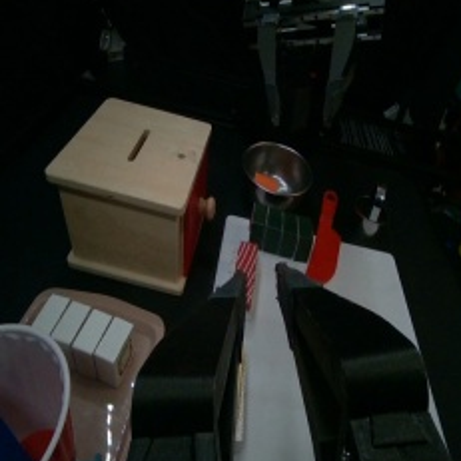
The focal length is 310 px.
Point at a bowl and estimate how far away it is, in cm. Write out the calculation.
Pixel: (280, 176)
Opposite edges: (265, 141), (292, 206)
Size in pixels = sqrt((292 - 265)**2 + (206 - 141)**2) = 70 px
Actual size ~ 11.7 cm
Distance = focal length * actual size / size in pixels = 310 * 11.7 / 70 = 51.8 cm
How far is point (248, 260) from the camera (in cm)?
37.6
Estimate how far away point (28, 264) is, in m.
0.363
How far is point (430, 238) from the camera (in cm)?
51.3
